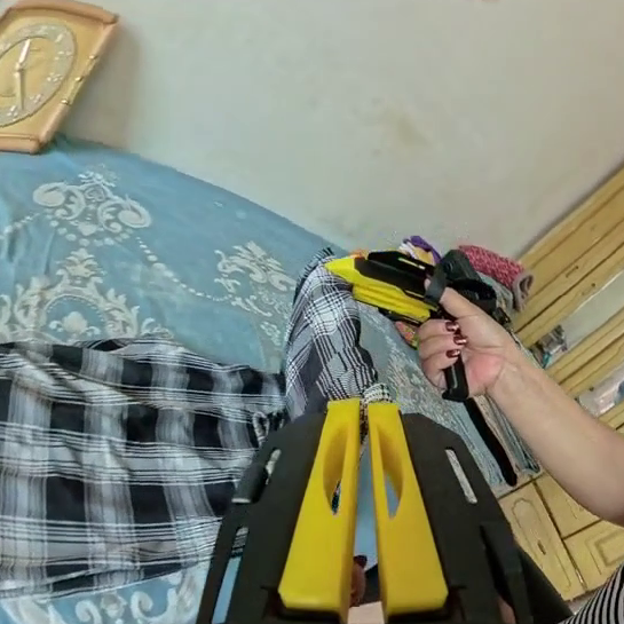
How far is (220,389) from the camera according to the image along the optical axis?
1.550ft

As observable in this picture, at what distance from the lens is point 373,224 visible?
5.140 feet

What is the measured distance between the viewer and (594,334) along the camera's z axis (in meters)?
1.579

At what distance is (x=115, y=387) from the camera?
0.371 m

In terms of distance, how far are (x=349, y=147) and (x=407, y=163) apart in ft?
0.927

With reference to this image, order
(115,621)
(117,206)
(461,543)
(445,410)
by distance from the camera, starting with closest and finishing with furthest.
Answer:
(461,543)
(115,621)
(117,206)
(445,410)

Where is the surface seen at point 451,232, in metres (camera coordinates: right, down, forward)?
(0.764, -0.486, 1.745)

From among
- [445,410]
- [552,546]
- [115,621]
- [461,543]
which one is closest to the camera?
[461,543]

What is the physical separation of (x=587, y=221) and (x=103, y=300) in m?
2.604

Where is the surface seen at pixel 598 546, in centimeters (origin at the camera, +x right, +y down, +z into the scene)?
(181.8, 134.2, 109.5)

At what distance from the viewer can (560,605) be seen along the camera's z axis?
0.891 feet

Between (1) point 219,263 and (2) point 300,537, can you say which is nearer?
(2) point 300,537

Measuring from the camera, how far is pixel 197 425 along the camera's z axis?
1.334ft

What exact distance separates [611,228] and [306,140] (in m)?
2.007

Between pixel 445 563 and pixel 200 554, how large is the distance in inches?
12.92

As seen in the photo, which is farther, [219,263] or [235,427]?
[219,263]

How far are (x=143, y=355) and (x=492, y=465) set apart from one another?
1020 mm

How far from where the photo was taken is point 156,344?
47.2 centimetres

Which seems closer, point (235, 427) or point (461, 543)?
point (461, 543)

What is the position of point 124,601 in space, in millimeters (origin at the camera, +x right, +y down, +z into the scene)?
(-194, 241, 189)

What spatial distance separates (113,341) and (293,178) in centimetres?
102.0

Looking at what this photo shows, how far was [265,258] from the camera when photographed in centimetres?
97.5

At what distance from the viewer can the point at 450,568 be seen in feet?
0.160
